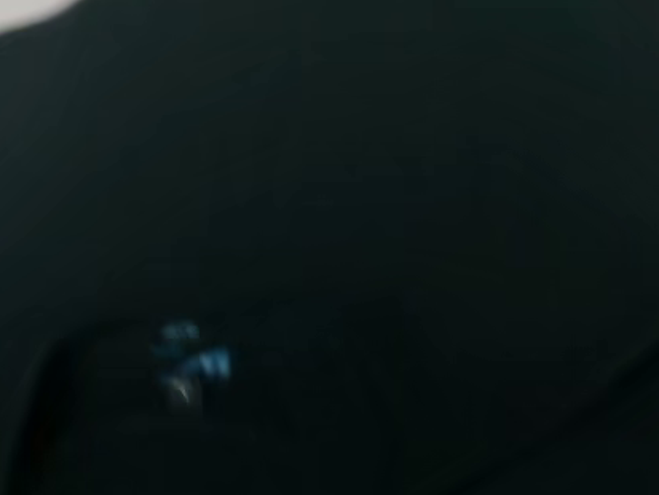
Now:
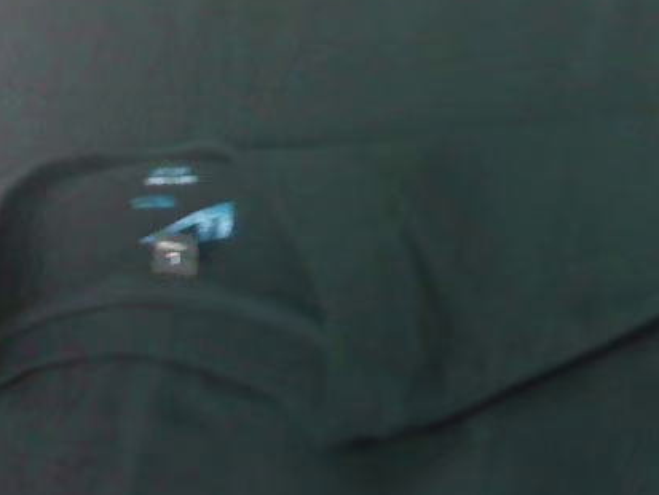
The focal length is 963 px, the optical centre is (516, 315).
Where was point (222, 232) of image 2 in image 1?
[222, 373]
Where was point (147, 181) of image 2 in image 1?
[164, 336]
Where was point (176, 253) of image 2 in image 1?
[185, 391]
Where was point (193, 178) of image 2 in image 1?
[198, 329]
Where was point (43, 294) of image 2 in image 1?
[78, 432]
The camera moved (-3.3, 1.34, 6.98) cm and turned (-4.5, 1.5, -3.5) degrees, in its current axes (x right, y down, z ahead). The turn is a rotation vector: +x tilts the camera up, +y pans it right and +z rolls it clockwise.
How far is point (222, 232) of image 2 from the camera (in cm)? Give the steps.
In image 1: (222, 373)
Lens distortion: small
Without the rotation = (222, 373) rotated by (4.5, -1.5, 3.5) degrees = (194, 279)
Disparity in y = 279 - 232 = 47 px
Pixels from centre = 279 - 315 = -36 px
Depth = (focal length * move down - pixels from centre * move ahead) / disparity = (963 * 1.34 - (-36) * 6.98) / 47 = (1290.42 - (-251.28)) / 47 = 1541.7 / 47 = 32.8 cm
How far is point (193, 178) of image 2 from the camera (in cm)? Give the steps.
In image 1: (198, 329)
Lens distortion: small
Without the rotation = (198, 329) rotated by (4.5, -1.5, 3.5) degrees = (171, 233)
Disparity in y = 233 - 178 = 55 px
Pixels from centre = 233 - 315 = -82 px
Depth = (focal length * move down - pixels from centre * move ahead) / disparity = (963 * 1.34 - (-82) * 6.98) / 55 = (1290.42 - (-572.36)) / 55 = 1862.78 / 55 = 33.9 cm
